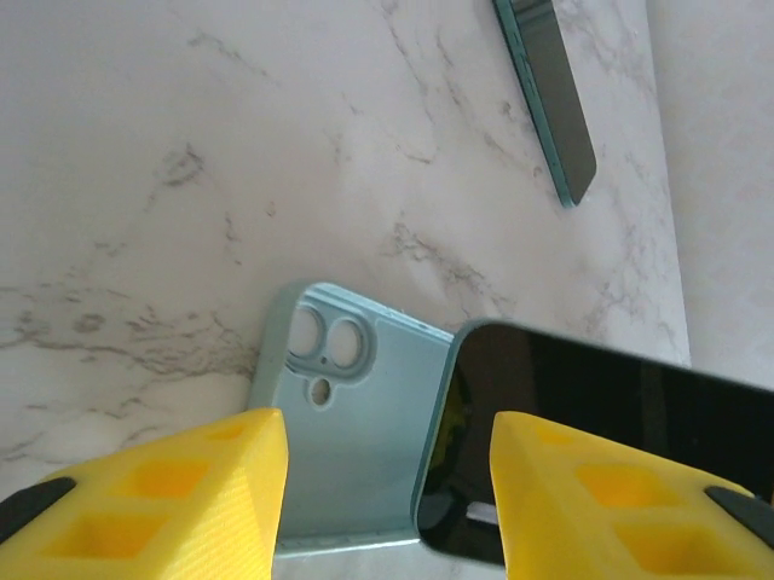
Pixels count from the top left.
Which half of the frame is the better place to drop a tool that must not touch the dark phone, right or left?
A) left
B) right
A

To set a cup down right next to the dark phone, which side of the image should it go on, right or left?
A) right
B) left
A

